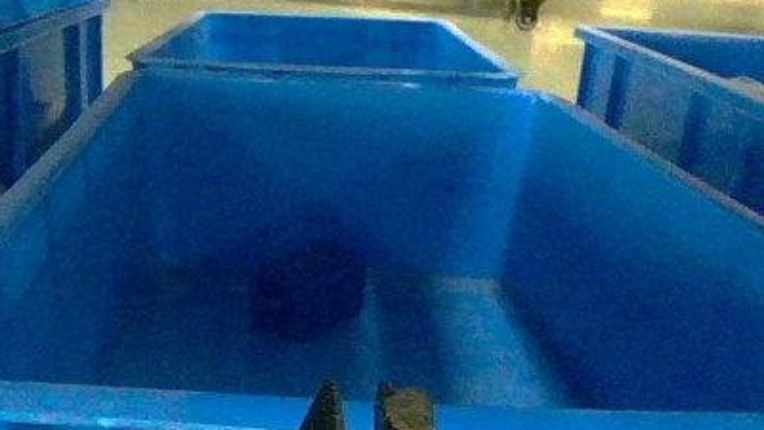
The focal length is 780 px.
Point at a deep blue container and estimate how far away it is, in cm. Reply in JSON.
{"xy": [235, 43], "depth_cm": 97.4}
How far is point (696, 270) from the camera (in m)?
0.358
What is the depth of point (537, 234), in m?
0.549
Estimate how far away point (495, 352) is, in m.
0.526
